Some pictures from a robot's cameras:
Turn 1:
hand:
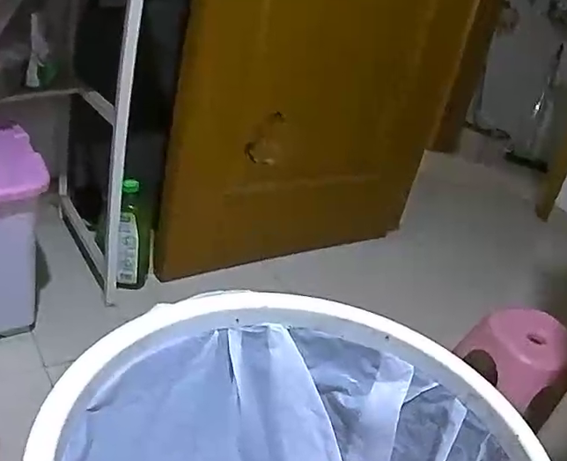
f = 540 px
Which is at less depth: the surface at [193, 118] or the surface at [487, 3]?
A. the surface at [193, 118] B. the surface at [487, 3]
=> A.
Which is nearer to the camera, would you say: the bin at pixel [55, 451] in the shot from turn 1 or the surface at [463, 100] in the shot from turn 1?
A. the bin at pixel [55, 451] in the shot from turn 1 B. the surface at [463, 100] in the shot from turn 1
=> A.
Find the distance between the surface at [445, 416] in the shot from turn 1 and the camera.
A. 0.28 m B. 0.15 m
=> A.
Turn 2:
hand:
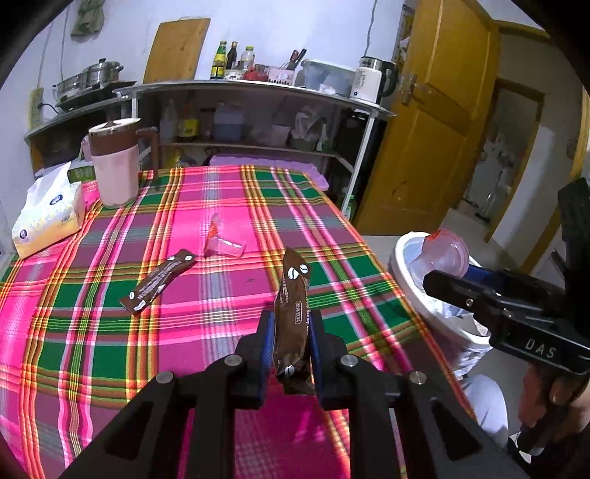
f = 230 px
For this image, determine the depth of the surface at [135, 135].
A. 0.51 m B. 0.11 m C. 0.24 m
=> C.
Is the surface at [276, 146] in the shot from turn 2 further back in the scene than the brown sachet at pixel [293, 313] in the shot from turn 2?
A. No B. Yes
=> B.
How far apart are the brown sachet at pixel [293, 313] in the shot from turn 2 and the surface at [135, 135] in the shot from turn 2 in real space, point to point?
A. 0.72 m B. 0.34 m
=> B.
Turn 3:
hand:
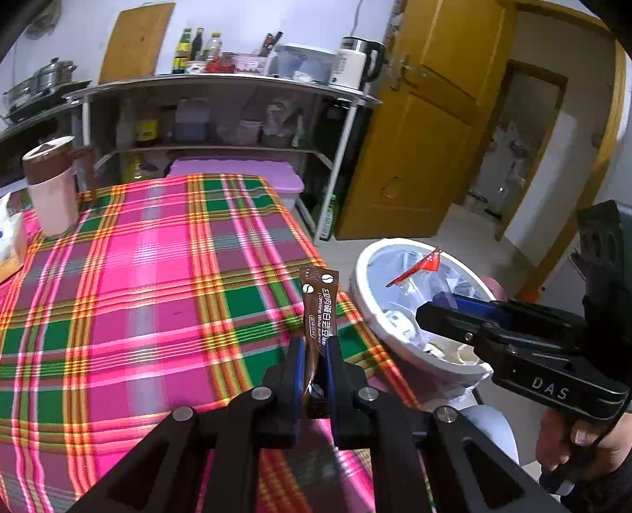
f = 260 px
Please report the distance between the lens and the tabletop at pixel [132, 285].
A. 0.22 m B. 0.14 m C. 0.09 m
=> A.
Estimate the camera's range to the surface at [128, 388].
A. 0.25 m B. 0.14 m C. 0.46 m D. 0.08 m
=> B.
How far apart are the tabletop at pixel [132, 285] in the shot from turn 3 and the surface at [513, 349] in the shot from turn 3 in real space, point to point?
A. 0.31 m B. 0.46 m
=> A.
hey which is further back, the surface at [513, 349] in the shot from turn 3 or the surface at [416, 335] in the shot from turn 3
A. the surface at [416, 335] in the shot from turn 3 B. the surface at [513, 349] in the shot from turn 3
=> A.
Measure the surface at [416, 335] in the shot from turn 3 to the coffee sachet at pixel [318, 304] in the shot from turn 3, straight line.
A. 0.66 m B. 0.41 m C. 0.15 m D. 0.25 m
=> D.
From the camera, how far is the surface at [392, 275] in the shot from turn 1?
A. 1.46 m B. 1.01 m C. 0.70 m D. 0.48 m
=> A.
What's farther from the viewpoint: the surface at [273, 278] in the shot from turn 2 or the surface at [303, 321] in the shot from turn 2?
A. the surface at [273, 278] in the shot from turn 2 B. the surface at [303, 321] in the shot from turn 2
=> A.
